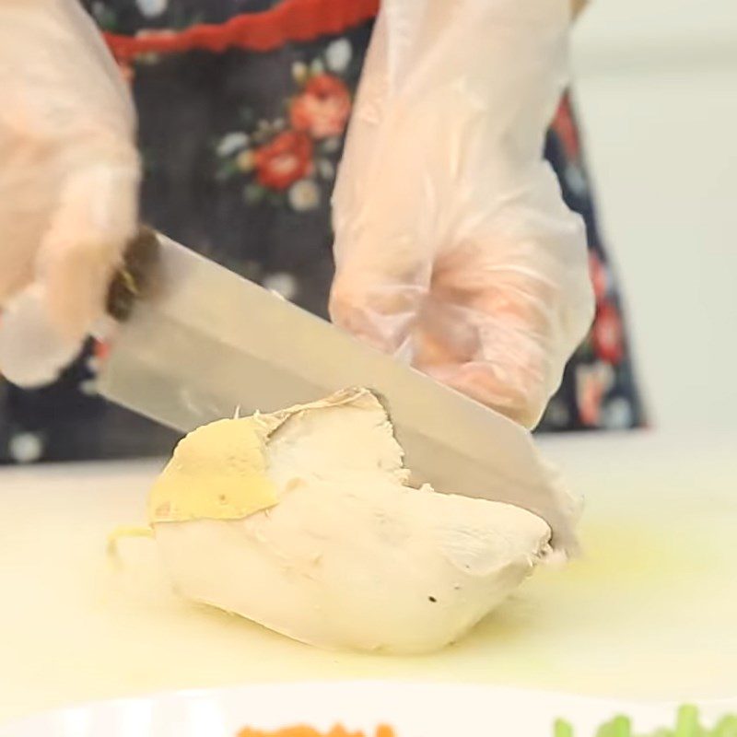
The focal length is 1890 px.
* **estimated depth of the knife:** 702 millimeters
